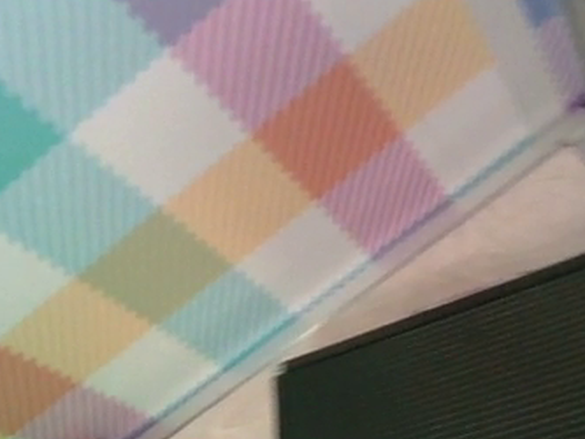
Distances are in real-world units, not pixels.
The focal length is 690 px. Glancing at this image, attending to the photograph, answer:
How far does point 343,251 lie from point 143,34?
0.26 meters

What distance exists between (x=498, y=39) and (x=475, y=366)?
0.25 m

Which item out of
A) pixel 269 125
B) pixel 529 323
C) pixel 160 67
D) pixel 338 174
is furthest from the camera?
pixel 338 174

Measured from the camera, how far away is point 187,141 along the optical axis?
0.50m

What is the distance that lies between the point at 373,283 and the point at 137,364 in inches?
8.71

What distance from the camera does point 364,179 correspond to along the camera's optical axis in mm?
568

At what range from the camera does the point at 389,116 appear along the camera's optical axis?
537 mm

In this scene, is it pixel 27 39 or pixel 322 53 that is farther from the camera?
pixel 322 53

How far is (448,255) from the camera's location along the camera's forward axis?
56.0 centimetres

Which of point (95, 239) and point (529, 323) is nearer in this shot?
point (529, 323)

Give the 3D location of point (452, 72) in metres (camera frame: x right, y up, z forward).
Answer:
(0.123, 0.112, 0.530)

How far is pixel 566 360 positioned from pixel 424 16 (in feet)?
0.85

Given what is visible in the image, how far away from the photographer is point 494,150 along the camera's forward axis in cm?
59.3

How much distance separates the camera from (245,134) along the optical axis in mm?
509

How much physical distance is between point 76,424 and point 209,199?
269mm

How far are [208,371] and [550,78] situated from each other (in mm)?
403

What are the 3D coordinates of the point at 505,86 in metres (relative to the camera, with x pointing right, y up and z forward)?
(0.172, 0.107, 0.554)

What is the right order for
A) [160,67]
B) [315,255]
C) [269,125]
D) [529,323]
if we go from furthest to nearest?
[315,255], [269,125], [160,67], [529,323]

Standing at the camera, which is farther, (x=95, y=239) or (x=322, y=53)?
(x=95, y=239)

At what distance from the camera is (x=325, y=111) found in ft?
1.70

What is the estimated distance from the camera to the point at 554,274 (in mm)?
423

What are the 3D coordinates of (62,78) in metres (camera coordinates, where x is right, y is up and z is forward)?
(-0.140, 0.086, 0.444)

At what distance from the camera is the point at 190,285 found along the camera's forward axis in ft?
1.90
